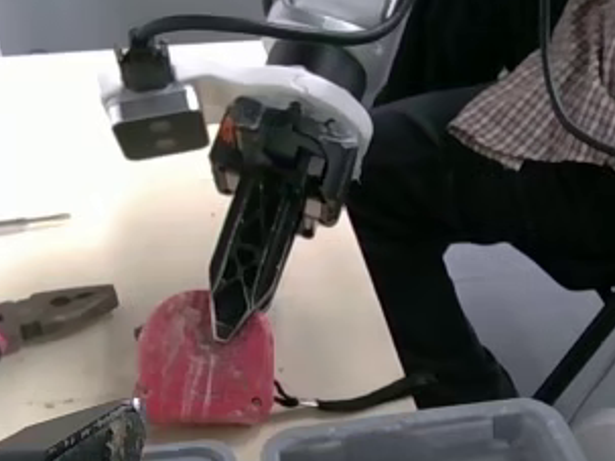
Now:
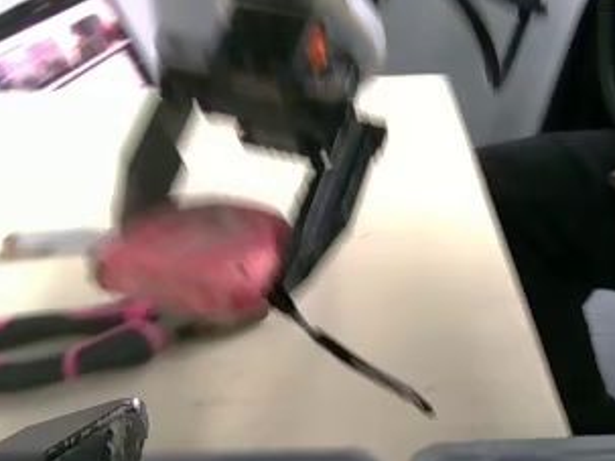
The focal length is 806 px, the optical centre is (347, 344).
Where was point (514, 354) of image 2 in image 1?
[361, 330]
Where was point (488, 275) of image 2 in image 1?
[334, 250]
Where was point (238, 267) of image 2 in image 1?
moved
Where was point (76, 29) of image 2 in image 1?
out of view
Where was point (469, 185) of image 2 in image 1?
hidden
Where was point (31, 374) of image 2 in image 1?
out of view
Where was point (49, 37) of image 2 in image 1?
out of view
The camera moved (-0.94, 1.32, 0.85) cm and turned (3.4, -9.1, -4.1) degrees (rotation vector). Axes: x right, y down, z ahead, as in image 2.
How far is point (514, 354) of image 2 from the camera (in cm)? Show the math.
Same point in image 1: (361, 330)
Lens distortion: small
Without the rotation = (361, 330) rotated by (-3.4, 9.1, 4.1) degrees = (490, 384)
Parallax in y = 384 - 354 = 30 px
Pixels from centre = 384 - 344 = 40 px
Depth = (focal length * move down - pixels from centre * move ahead) / parallax = (806 * 1.32 - 40 * 0.85) / 30 = (1063.92 - 34) / 30 = 1029.92 / 30 = 34.3 cm
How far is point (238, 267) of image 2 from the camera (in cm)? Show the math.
Same point in image 1: it moved, so can't triangulate
Depth ≈ 26.7 cm
